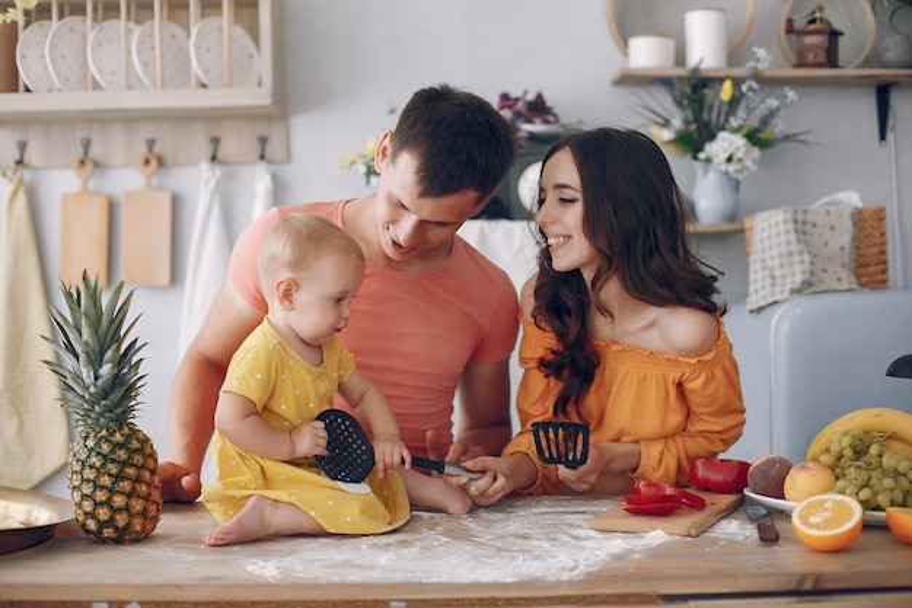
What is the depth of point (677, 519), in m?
1.428
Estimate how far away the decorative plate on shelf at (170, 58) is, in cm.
346.5
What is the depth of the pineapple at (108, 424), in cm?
136.2
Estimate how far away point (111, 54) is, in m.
3.465
